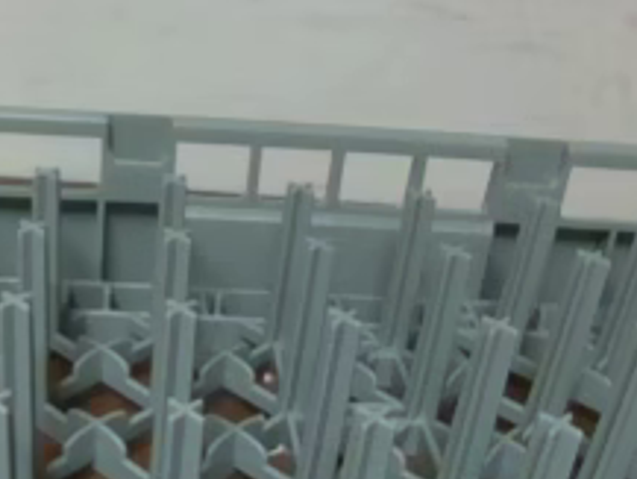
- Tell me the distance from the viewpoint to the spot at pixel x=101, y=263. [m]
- 0.455 meters
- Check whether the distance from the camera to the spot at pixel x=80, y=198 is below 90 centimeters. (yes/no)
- yes
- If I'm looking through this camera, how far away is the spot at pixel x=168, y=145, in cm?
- 43.8 centimeters
